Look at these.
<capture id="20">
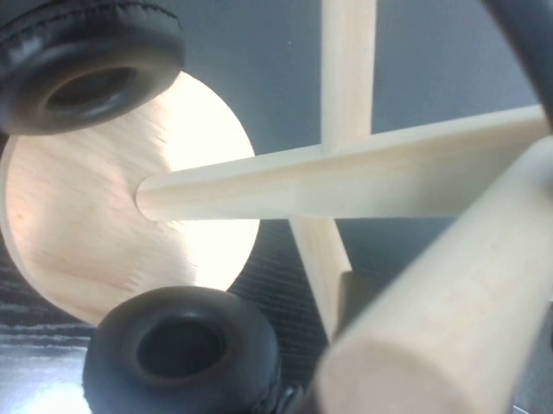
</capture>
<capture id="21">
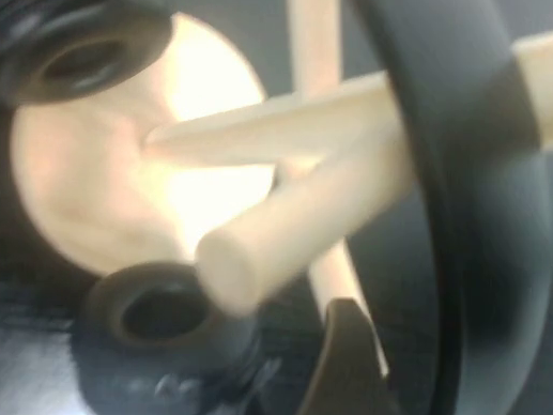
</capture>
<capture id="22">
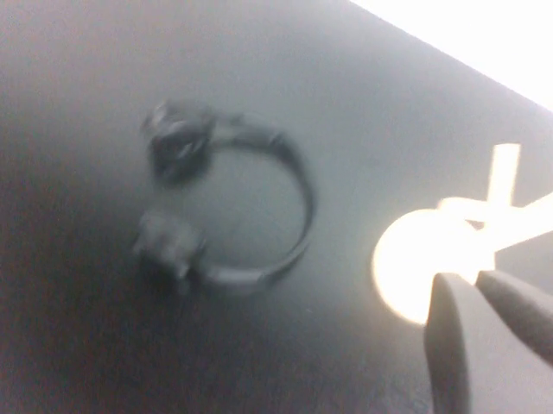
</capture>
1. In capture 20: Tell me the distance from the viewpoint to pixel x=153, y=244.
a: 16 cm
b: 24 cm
b
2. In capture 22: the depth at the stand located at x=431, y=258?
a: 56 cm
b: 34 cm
a
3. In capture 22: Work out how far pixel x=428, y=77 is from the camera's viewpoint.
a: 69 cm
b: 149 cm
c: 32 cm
a
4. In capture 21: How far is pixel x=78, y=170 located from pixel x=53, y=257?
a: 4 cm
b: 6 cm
a
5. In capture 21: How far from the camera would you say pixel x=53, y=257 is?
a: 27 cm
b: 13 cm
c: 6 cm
a
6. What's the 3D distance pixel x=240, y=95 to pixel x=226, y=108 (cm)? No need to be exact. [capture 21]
1 cm.
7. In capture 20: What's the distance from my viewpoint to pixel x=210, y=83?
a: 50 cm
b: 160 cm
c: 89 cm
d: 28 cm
d
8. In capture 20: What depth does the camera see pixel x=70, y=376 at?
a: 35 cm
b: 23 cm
b
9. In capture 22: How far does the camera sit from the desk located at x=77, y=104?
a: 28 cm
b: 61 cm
b
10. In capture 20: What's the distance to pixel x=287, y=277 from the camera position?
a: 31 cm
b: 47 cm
a
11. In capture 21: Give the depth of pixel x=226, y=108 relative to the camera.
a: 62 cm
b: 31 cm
b
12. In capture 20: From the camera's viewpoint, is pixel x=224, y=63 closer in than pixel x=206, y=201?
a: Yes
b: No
b
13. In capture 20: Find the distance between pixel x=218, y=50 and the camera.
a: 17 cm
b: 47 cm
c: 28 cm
c
